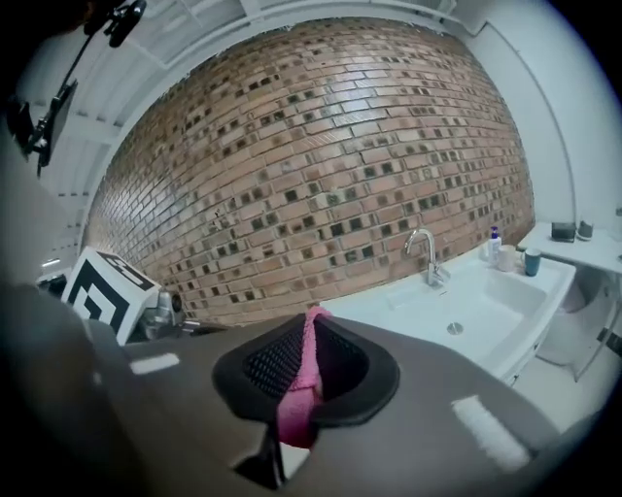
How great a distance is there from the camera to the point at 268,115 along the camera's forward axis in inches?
18.87

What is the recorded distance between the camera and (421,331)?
14.56 inches

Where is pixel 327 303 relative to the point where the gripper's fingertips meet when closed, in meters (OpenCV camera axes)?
(0.075, 0.196, 0.501)

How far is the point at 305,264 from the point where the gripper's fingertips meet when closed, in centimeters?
48.8

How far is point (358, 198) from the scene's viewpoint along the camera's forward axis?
1.737 feet

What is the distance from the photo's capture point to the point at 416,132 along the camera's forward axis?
451 mm

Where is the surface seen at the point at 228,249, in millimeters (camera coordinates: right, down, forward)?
(-367, 18, 605)

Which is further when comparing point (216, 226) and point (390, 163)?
point (216, 226)

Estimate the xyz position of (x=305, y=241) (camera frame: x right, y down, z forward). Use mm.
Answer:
(-22, -18, 575)

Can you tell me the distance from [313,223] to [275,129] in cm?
41.9

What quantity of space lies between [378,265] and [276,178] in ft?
1.774

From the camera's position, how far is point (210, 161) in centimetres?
53.1

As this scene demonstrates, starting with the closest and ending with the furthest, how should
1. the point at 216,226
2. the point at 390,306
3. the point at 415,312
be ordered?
the point at 415,312
the point at 390,306
the point at 216,226

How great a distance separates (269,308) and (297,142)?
728mm

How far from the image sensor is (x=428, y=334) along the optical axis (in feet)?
1.149

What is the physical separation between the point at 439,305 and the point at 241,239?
82.5cm

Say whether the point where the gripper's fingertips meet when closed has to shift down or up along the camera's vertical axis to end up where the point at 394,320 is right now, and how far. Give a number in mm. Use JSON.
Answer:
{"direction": "down", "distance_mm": 211}

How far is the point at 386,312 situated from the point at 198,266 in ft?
2.869

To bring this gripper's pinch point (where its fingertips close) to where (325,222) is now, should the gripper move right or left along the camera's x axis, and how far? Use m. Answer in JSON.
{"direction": "right", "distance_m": 0.060}

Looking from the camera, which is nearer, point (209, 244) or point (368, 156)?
point (368, 156)

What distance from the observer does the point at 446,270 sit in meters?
0.508

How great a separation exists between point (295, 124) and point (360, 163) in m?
0.299

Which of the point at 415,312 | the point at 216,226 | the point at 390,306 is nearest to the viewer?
the point at 415,312

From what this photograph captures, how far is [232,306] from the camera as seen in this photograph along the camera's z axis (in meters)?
0.663

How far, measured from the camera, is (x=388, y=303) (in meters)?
0.512

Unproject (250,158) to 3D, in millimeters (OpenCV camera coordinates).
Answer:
(-248, -356, 522)

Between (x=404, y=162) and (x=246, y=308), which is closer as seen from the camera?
(x=404, y=162)
